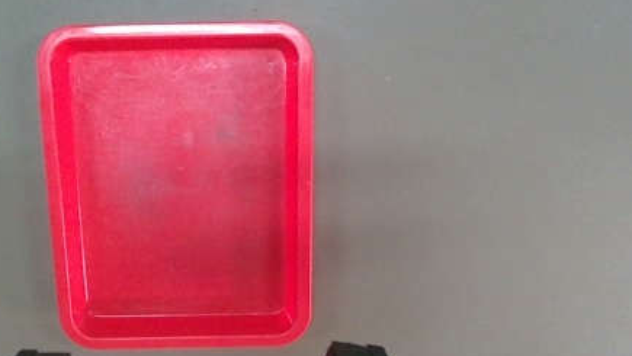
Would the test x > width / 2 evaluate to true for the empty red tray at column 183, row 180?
no

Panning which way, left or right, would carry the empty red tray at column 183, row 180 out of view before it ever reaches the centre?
right

